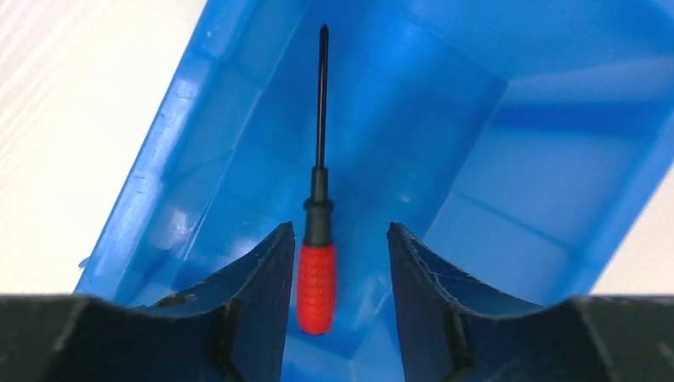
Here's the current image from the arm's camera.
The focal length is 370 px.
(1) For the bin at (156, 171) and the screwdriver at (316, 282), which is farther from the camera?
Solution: the screwdriver
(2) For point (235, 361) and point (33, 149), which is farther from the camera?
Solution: point (33, 149)
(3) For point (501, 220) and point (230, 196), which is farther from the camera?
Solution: point (230, 196)
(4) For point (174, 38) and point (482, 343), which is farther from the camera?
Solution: point (174, 38)
